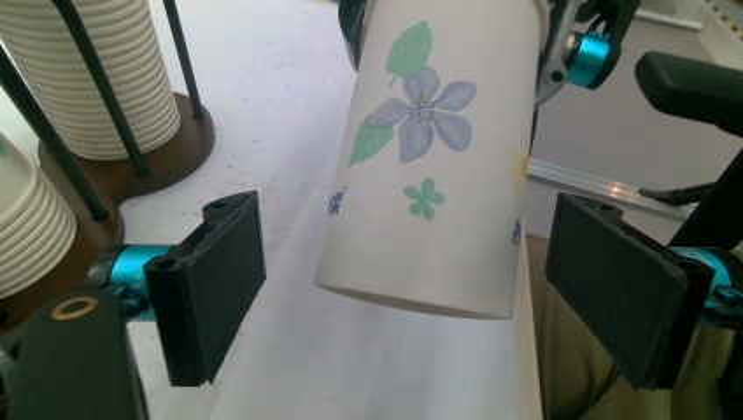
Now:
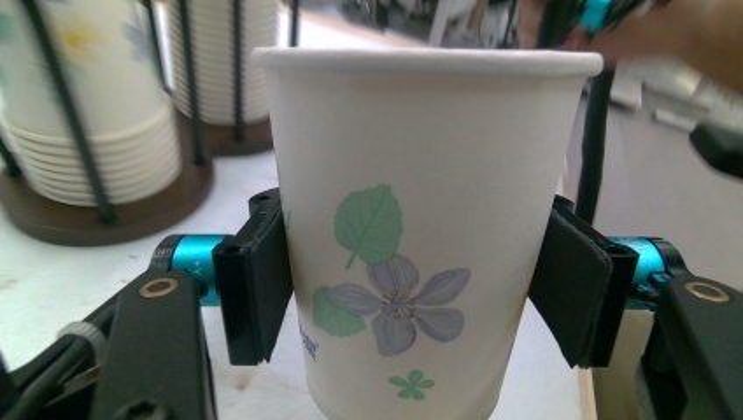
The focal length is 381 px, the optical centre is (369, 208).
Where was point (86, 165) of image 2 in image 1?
out of view
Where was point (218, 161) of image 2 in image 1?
[125, 207]
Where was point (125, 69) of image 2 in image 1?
out of view
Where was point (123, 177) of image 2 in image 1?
[1, 272]
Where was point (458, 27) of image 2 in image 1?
out of view
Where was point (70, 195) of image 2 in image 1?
out of view
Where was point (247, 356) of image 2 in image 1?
on the gripper
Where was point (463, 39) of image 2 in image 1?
out of view
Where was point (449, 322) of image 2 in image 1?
moved
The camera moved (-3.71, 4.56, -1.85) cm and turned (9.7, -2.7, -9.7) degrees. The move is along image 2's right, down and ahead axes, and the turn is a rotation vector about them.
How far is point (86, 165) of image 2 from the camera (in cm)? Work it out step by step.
In image 1: out of view, so can't triangulate
Depth by eye ≈ 16.4 cm
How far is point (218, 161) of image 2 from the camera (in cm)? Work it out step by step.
In image 1: (125, 207)
Lens distortion: small
Without the rotation = (125, 207) rotated by (-9.7, 2.7, 9.7) degrees = (147, 232)
Parallax in x = 147 - 218 = -71 px
Pixels from centre = 147 - 369 = -222 px
Depth = (focal length * move right - pixels from centre * move ahead) / parallax = (381 * (-3.71) - (-222) * (-1.85)) / (-71) = (-1413.51 - 410.7) / (-71) = -1824.21 / (-71) = 25.7 cm
